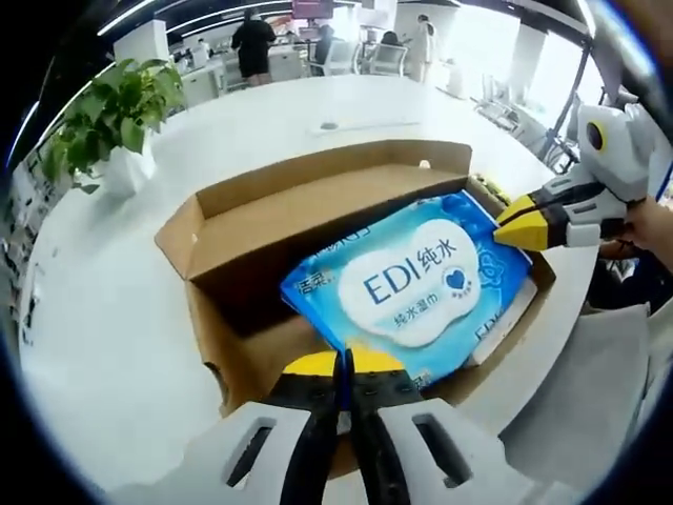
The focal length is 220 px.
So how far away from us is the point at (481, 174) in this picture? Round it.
0.38 meters
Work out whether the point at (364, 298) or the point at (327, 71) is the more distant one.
the point at (327, 71)
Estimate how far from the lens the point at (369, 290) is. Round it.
0.13 meters
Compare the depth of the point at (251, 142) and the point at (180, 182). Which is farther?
the point at (251, 142)
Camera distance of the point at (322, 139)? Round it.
0.40 meters
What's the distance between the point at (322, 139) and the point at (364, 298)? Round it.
0.38 meters
